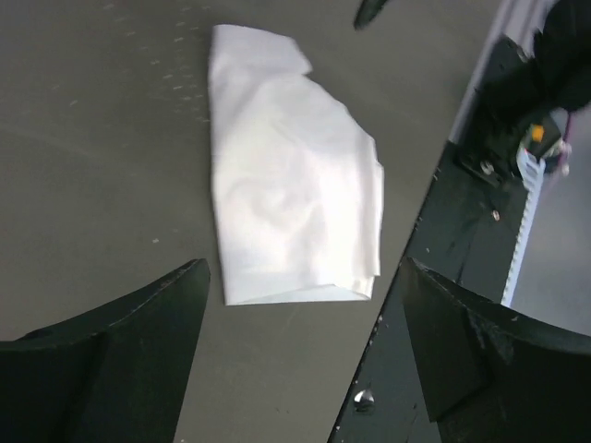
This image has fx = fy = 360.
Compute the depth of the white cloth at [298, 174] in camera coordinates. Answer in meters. It's about 0.319 meters away.
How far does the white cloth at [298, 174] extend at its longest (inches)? It measures roughly 9.0 inches.
